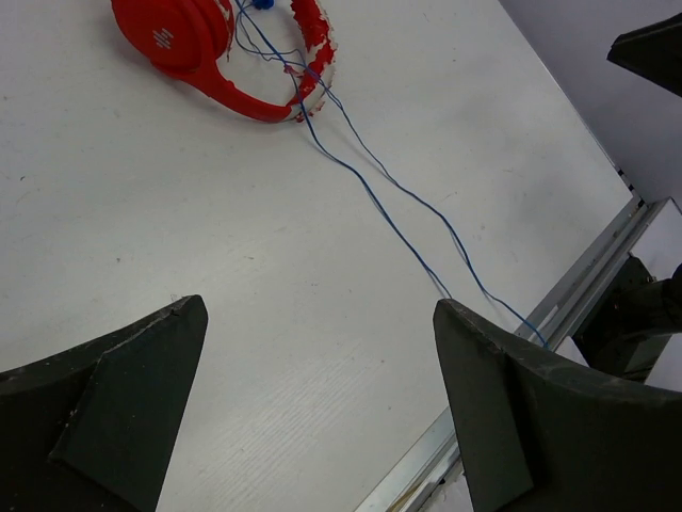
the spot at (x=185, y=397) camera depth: 5.3 in
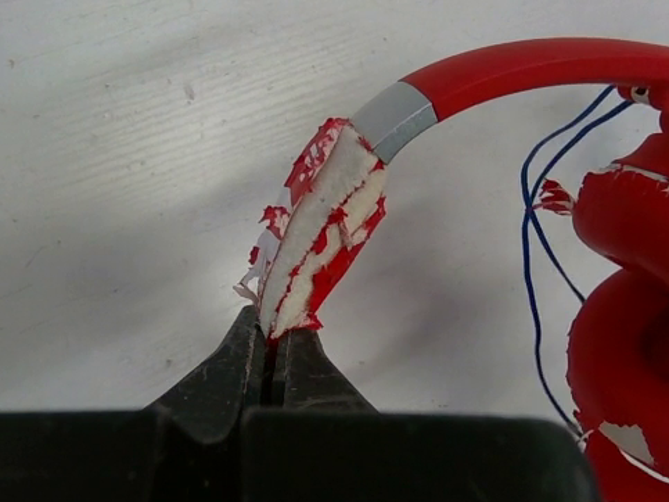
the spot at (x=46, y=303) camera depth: 8.6 in
